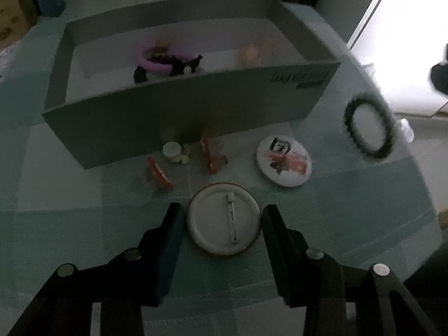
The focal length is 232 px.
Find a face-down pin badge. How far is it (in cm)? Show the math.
Location: (223, 223)
Opposite edges: (223, 182), (223, 256)
Size in the image = 256 − 182 = 74 px
Physical size ≈ 3.9 cm
Distance from the camera = focal length × physical size / size in the image = 232 × 3.9 / 74 = 12.2 cm
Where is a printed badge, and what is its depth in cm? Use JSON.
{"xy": [283, 161], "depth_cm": 15.2}
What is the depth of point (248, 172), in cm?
15.2
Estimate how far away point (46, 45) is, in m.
0.190
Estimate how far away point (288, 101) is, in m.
0.152
